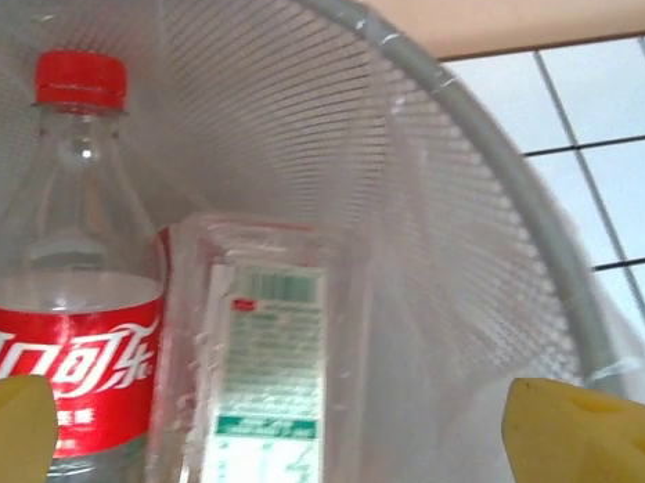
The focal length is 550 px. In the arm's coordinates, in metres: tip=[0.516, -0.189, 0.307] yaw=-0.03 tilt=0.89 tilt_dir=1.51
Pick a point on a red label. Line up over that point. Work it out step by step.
Red label: at (97, 359)
Where the gripper would land: (257, 438)
Error right in the image ≈ -0.052 m
Error up in the image ≈ 0.018 m
Image right, in the arm's axes = (cos(yaw), sin(yaw)) = (cos(-0.03), sin(-0.03)) = (1.000, -0.030)
Image up, in the arm's axes = (-sin(yaw), cos(yaw)) = (0.030, 1.000)
Move = error right · image right + error up · image up = -0.052 · (1.000, -0.030) + 0.018 · (0.030, 1.000) = (-0.051, 0.020) m
Target = tip + move = (0.516, -0.189) + (-0.051, 0.020) = (0.465, -0.169) m
Length of the move = √((-0.051)² + 0.020²) = 0.055 m
Lined up to begin with (within 0.02 m)? 0.055 ≥ 0.02, so no
